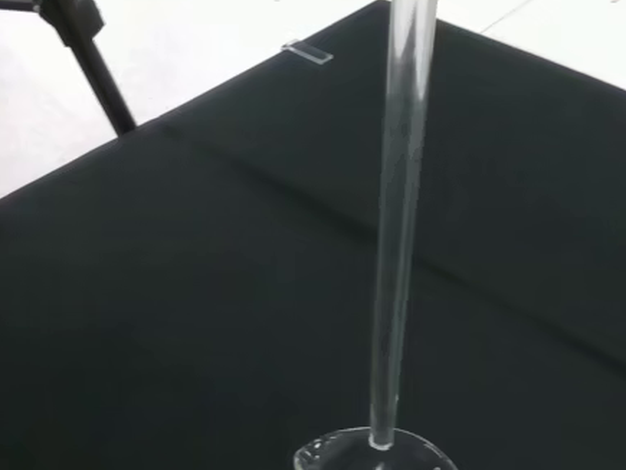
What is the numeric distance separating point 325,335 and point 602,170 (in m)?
0.303

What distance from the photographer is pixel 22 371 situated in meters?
0.513

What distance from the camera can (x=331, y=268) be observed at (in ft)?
1.987

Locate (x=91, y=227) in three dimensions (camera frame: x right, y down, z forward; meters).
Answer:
(-0.157, -0.005, 0.620)

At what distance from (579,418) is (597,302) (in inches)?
4.27

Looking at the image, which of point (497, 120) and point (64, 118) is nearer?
point (497, 120)

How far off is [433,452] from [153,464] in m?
0.172

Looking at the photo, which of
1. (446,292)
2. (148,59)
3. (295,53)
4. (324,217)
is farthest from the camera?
(148,59)

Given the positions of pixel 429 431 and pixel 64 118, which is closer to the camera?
pixel 429 431

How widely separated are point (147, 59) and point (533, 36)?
3.992ft

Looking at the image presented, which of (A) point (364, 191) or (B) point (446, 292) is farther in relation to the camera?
(A) point (364, 191)

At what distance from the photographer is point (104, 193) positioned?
653 mm

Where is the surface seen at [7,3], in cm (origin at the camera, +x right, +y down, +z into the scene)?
(-25.3, -19.2, 73.7)

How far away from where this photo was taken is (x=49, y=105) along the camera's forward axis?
2.195m

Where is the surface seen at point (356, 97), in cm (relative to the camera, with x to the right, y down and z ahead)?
(3.8, -12.3, 79.0)

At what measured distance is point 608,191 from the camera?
0.699m

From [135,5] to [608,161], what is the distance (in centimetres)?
220.9

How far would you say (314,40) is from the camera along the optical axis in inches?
34.21

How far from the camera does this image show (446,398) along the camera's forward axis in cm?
52.1

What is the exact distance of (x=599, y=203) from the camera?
2.252ft

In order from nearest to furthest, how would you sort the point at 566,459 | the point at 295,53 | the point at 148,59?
1. the point at 566,459
2. the point at 295,53
3. the point at 148,59

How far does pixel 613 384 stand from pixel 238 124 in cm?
36.7

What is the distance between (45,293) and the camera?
0.565 m
